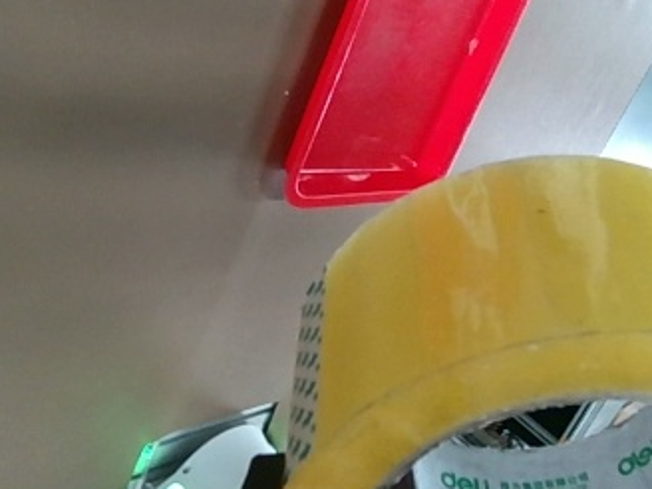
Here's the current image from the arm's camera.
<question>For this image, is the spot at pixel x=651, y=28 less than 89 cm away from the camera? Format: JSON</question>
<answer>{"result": false}</answer>
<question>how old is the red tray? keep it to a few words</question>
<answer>Can't tell from the photo</answer>
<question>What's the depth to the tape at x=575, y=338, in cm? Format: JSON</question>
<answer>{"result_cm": 11.6}</answer>
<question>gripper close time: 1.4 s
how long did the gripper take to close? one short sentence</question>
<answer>The gripper took 1.4 s to close.</answer>
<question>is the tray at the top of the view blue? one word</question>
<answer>Red</answer>
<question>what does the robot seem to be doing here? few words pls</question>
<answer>Probably handling a roll of tape</answer>
